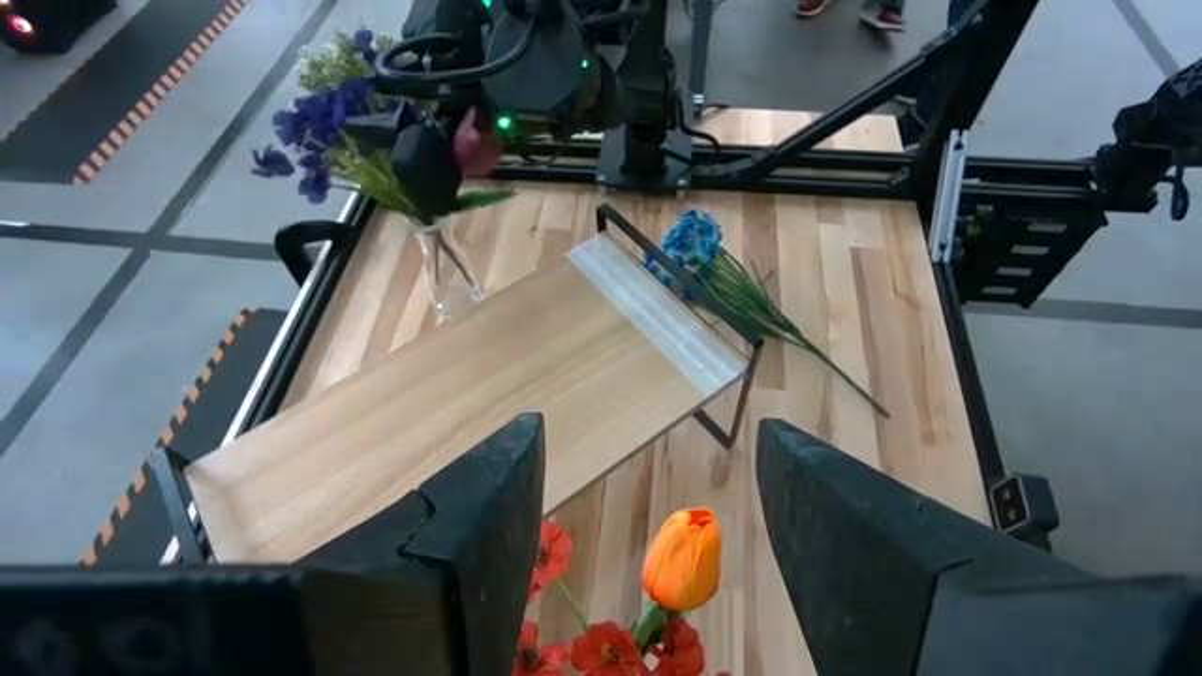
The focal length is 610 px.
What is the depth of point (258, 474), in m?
0.45
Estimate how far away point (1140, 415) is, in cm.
154.4
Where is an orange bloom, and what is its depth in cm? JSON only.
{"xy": [682, 564], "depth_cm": 25.6}
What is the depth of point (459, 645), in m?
0.06
